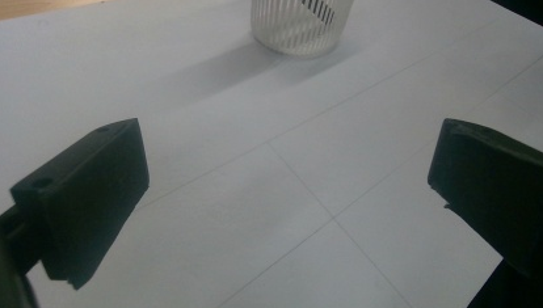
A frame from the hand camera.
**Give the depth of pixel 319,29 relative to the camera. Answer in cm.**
32.4 centimeters

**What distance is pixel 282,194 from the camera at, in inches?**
9.6 inches

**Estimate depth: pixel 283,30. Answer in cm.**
32.2 centimeters

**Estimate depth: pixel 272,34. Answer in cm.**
33.4 centimeters

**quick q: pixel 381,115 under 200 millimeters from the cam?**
nope

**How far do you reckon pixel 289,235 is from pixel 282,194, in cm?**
3.6 centimeters

